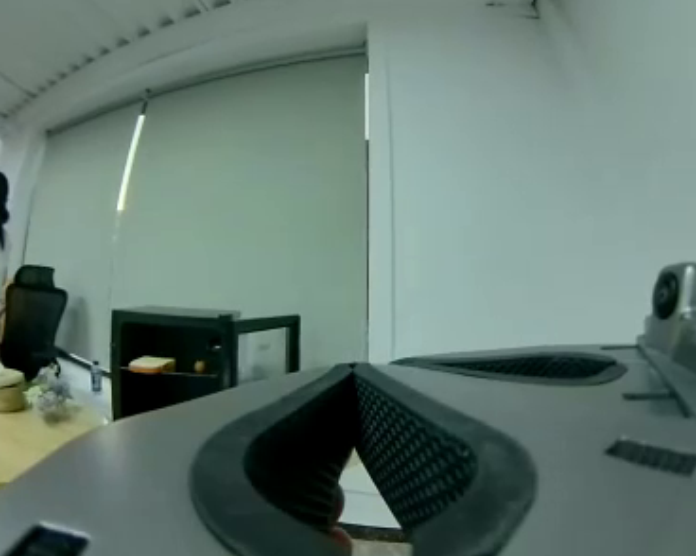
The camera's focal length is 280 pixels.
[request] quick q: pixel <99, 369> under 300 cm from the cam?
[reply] yes
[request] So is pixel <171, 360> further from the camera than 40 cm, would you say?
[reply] yes
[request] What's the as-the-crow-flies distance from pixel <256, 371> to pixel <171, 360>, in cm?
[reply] 28
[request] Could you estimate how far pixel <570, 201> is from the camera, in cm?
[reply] 102
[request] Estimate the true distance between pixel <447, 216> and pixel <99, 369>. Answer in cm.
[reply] 221
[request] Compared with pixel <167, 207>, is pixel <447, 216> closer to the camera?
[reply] yes
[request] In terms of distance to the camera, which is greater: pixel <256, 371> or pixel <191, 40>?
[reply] pixel <191, 40>
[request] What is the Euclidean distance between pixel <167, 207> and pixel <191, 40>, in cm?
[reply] 112
